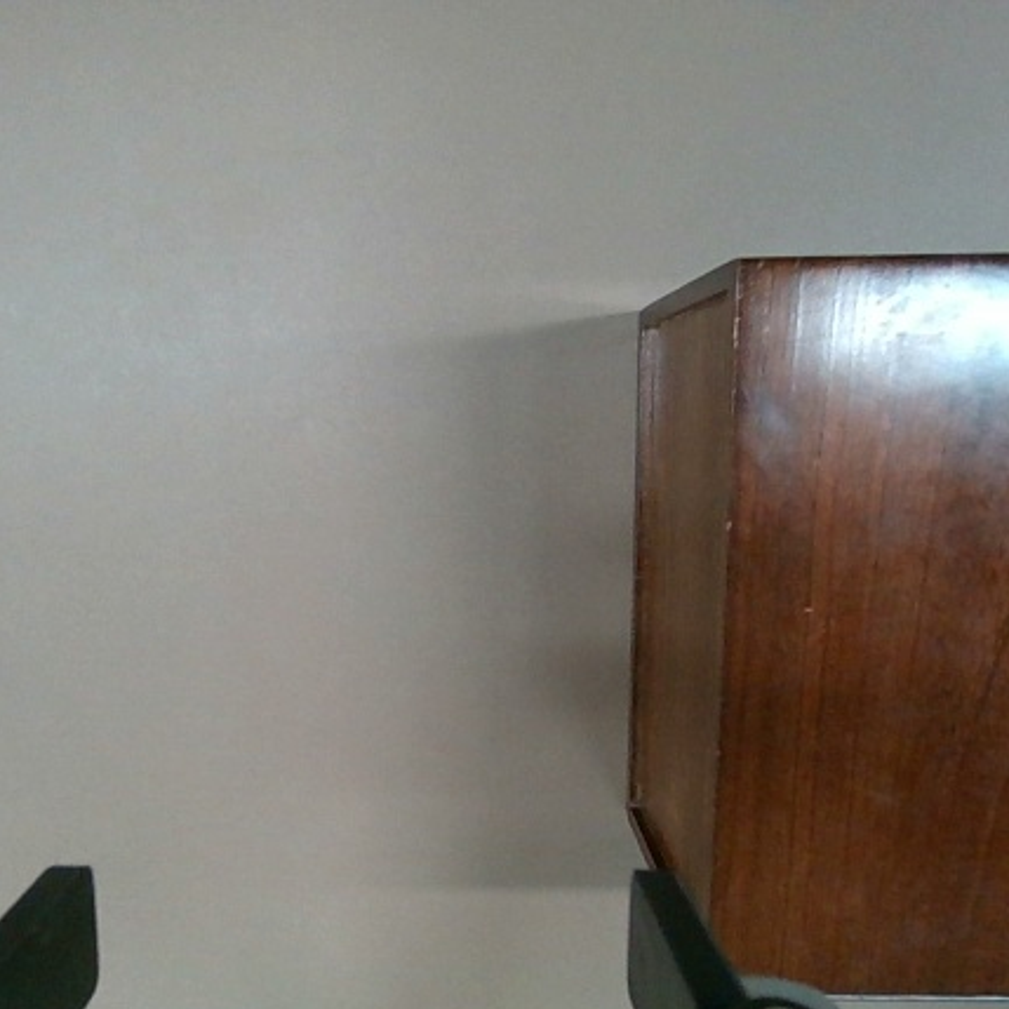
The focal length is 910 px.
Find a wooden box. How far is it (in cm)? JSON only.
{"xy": [899, 657], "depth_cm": 40.7}
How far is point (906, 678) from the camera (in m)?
0.41
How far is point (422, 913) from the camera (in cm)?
67.0
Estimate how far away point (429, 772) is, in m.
0.65
